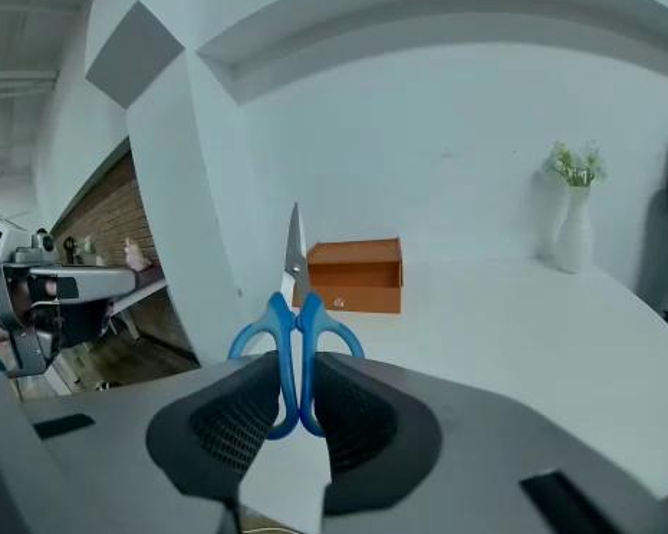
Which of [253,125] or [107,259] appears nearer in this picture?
[253,125]

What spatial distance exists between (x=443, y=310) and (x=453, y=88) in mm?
596

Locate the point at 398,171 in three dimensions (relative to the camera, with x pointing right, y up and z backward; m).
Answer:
(0.198, 0.277, -0.606)

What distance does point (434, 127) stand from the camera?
0.53 meters

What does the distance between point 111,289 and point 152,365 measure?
6.162 ft

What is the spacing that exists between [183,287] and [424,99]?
1.08 meters

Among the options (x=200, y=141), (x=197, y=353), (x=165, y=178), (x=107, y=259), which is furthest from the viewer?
(x=107, y=259)

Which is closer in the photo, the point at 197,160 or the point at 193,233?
the point at 197,160

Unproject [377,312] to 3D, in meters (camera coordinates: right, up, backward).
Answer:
(0.095, -0.099, -0.481)

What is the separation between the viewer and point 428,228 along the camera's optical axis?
65.4cm

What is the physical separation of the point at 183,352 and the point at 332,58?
2.07 meters

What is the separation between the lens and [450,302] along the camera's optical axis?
491 millimetres

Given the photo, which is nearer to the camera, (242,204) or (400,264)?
(400,264)

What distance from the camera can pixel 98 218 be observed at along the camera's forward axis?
1106 millimetres

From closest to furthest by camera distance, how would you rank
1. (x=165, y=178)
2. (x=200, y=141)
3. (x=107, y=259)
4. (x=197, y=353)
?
1. (x=200, y=141)
2. (x=165, y=178)
3. (x=197, y=353)
4. (x=107, y=259)

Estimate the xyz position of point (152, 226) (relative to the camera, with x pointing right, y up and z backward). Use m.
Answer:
(-0.720, 0.153, -0.672)

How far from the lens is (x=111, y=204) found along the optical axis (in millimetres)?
993

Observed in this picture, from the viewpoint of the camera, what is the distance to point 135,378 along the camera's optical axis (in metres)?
1.16

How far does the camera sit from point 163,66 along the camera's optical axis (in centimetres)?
38.0

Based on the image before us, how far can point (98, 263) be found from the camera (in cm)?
121.1

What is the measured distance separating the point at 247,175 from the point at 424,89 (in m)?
0.62

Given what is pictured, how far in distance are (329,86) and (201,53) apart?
1.388ft

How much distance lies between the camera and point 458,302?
48.6 centimetres
